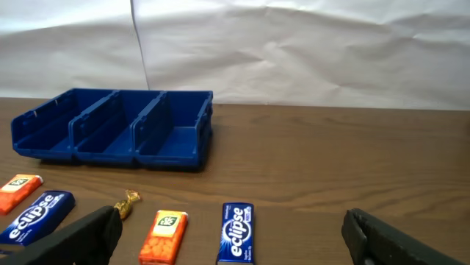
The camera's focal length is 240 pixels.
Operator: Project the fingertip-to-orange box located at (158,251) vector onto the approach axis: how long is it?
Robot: 89 millimetres
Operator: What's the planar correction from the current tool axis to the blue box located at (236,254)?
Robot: 1 millimetre right, 146 millimetres down
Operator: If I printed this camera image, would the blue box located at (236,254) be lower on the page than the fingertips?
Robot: Yes
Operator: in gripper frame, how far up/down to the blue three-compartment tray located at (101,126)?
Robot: 117 millimetres down
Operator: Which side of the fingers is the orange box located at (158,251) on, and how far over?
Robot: 80 millimetres left
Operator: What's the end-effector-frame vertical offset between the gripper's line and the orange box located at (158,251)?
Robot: 153 millimetres down
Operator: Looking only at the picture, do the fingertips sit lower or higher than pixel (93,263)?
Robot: Higher
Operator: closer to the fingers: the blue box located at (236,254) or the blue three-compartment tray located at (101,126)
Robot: The blue box
